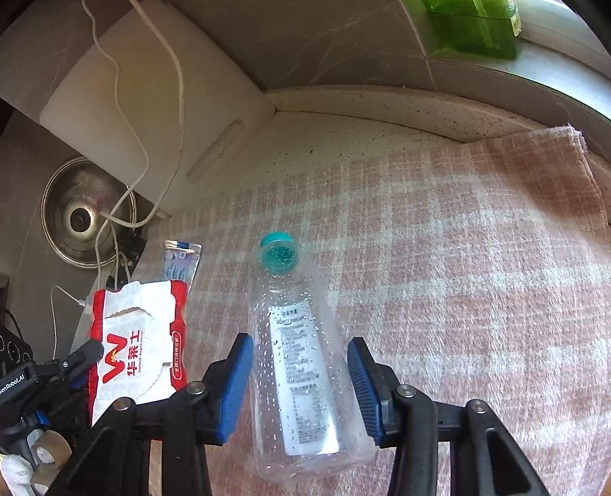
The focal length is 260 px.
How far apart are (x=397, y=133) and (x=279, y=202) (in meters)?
0.16

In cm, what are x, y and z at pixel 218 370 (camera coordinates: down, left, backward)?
(4.6, 3.2, -8.4)

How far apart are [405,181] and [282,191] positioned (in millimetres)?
139

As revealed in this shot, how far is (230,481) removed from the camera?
0.14 meters

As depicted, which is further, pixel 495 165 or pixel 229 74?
pixel 229 74

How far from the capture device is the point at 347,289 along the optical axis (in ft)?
0.63

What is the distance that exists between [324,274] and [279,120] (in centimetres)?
33.4

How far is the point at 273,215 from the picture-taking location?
28.1 cm

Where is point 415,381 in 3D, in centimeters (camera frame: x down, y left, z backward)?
(7.7, -6.7, -12.6)

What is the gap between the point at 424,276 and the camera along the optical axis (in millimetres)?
158

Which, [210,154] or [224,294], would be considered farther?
[210,154]

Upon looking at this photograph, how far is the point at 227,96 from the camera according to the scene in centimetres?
37.9

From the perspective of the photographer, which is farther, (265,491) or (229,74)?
(229,74)

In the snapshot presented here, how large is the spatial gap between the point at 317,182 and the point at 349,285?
12.3 centimetres

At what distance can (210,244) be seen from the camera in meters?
0.33

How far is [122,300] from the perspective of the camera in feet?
0.56

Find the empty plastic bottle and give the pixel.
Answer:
(302, 371)

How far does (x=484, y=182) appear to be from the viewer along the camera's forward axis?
0.535 ft
